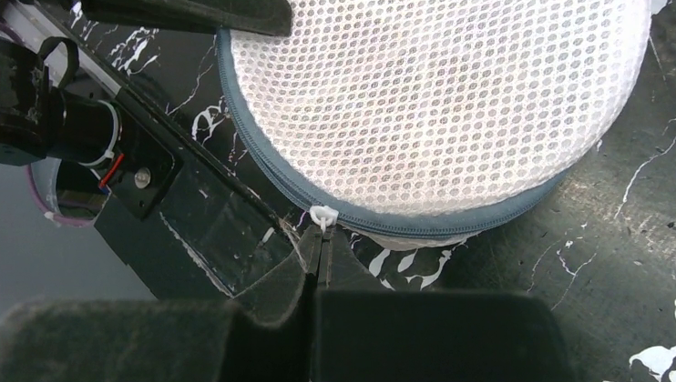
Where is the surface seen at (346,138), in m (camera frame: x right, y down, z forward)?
(0.003, -0.019, 0.142)

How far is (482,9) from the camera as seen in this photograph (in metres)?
0.14

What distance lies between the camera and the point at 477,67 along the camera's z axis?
0.14 m

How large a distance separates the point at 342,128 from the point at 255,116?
3.3cm

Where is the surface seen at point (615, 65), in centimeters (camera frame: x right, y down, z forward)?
(8.6, -3.9, 12.0)

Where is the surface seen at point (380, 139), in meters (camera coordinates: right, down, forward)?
(0.015, -0.018, 0.140)

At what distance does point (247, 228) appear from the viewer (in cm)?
31.8

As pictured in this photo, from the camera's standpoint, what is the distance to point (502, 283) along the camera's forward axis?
9.21 inches

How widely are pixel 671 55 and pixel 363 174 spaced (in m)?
0.20

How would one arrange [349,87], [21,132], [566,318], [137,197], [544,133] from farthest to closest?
[137,197]
[21,132]
[566,318]
[349,87]
[544,133]

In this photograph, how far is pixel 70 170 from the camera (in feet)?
1.38

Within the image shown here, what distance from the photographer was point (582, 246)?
0.718ft

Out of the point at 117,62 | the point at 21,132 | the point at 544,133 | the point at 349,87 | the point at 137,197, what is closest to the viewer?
the point at 544,133

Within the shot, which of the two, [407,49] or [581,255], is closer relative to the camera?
[407,49]

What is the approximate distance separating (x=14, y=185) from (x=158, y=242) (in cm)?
24.7

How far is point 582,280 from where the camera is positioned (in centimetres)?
21.7

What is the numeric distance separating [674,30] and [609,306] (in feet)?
0.52

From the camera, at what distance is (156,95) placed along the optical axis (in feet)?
1.25

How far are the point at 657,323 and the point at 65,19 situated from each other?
61.5 centimetres

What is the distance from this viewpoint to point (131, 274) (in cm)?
36.3

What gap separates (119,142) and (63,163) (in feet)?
0.35

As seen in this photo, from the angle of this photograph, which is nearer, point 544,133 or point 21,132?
point 544,133
